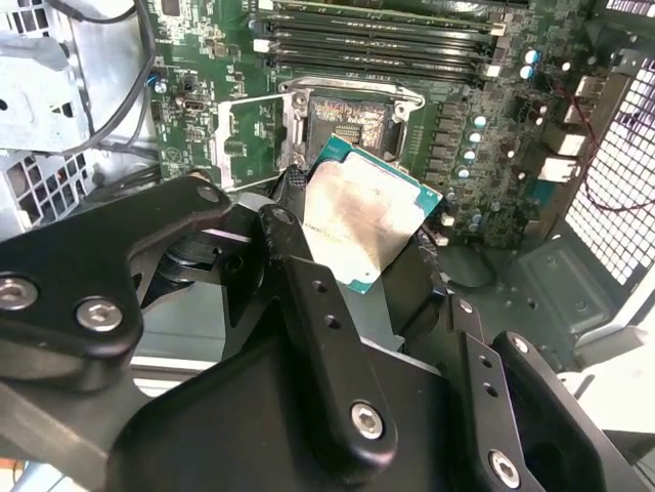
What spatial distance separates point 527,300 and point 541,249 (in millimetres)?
41

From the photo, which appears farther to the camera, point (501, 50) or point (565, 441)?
point (501, 50)

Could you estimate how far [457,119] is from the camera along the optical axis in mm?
291

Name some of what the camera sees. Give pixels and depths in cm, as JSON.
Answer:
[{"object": "cpu cover", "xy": [252, 134], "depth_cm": 30.2}]

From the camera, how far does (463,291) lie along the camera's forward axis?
0.311 m

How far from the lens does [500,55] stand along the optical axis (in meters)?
0.250

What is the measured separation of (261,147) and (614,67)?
0.236 m

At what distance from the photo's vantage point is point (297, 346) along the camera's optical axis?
0.074 metres

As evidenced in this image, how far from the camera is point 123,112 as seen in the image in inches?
9.66

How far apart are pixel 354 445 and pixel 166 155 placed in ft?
0.992

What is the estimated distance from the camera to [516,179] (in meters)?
0.318

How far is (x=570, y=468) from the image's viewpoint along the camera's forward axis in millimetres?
84

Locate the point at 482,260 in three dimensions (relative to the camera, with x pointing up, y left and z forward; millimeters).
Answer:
(-14, -132, 340)

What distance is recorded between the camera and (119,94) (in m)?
0.299

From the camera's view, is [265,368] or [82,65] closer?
[265,368]

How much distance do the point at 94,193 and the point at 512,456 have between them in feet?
1.161

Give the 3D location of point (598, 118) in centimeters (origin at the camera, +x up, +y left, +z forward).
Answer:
(8.3, -18.0, 26.4)

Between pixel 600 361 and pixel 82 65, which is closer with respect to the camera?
pixel 600 361
